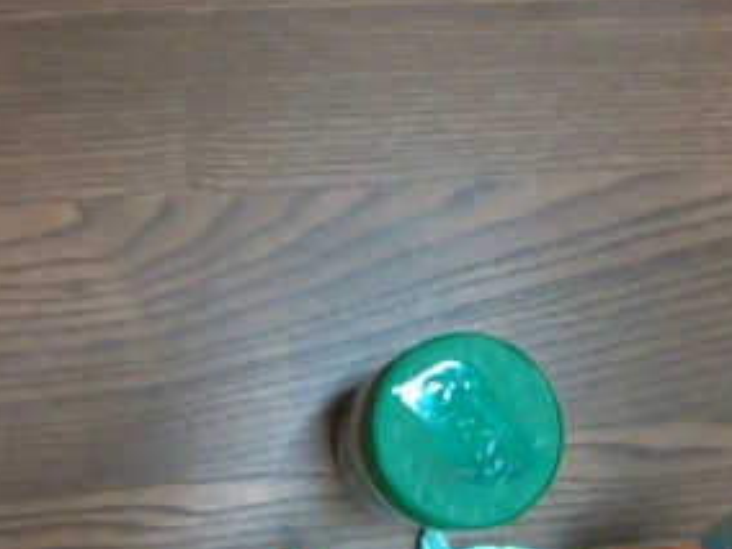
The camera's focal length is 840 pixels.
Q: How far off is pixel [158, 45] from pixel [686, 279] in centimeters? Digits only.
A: 26.5
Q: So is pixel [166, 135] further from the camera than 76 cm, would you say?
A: no
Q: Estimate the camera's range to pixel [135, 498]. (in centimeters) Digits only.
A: 32.9
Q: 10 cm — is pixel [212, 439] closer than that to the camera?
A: no
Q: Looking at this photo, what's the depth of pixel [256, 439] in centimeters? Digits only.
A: 34.2
